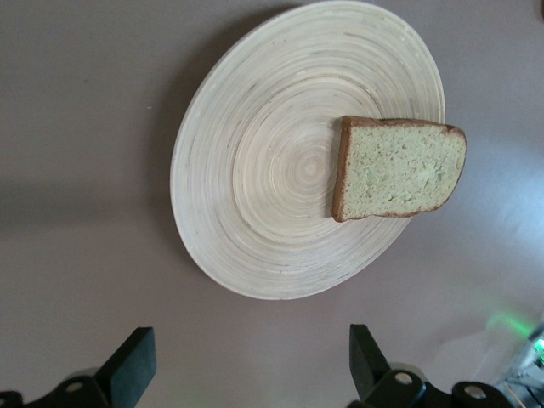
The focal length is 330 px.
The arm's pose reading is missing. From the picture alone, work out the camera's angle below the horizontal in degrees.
Approx. 53 degrees
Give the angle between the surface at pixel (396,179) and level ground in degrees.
Approx. 17 degrees
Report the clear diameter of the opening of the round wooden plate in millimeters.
Approx. 283 mm
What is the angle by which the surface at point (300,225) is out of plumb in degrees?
Approx. 84 degrees
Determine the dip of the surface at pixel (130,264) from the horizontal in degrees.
Approx. 0 degrees
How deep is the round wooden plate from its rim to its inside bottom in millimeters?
Approx. 31 mm
